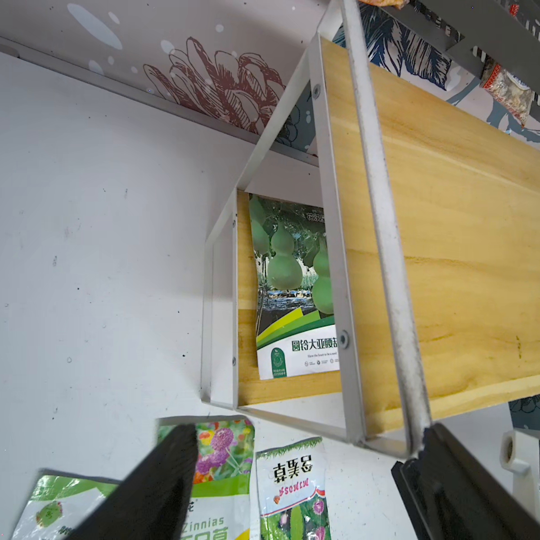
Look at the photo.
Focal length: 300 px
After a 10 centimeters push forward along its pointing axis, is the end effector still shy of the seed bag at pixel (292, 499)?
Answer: yes
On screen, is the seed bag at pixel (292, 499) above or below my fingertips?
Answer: below
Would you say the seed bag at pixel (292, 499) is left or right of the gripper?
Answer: left
